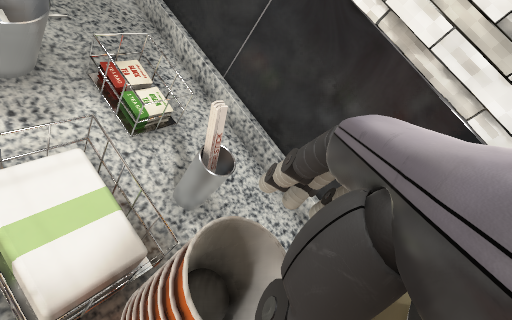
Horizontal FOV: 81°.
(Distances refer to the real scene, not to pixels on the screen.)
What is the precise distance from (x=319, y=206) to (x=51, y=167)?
339mm

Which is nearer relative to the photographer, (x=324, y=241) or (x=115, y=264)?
(x=324, y=241)

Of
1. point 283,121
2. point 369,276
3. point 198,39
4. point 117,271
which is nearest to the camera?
point 369,276

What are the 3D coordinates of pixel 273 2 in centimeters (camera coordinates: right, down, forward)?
(3.1, -28.1, 53.1)

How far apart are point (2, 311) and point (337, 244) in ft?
1.344

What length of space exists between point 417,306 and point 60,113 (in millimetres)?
552

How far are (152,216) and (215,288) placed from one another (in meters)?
0.252

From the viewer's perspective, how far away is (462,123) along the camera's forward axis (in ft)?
1.360

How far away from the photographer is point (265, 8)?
1.790ft

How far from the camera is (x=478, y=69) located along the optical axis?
382 millimetres

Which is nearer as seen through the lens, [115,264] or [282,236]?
[115,264]

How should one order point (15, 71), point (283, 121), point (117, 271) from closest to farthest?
point (117, 271)
point (15, 71)
point (283, 121)

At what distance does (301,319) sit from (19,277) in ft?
1.136

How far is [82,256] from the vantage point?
333 mm

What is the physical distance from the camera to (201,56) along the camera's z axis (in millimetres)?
660

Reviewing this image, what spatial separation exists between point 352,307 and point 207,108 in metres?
0.625

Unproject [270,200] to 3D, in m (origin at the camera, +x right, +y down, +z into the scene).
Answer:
(0.030, 0.084, 0.615)

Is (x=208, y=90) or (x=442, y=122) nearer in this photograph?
(x=442, y=122)

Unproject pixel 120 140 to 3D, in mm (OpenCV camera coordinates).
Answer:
(-231, -33, 508)

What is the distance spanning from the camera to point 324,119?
0.543 m

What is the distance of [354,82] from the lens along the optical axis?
1.602 ft

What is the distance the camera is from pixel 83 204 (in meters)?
0.363

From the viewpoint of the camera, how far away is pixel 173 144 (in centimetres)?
56.2
